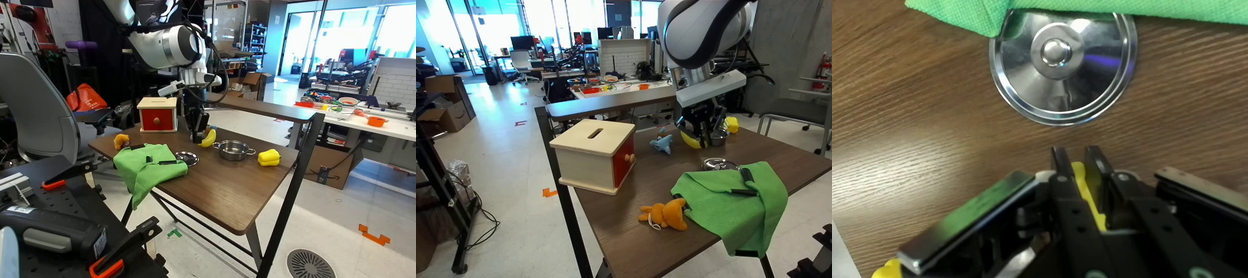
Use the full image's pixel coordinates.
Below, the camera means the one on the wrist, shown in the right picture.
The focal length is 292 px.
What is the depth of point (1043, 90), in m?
0.200
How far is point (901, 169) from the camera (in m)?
0.258
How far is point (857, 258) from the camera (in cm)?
30.6
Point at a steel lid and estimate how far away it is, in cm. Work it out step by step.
Pixel: (1060, 92)
Edge pixels: (990, 64), (1133, 71)
Apparent size = √((1133 - 990)² + (71 - 64)²) = 143 px
Physical size ≈ 9.6 cm
Depth = focal length · physical size / apparent size = 292 · 9.6 / 143 = 19.6 cm
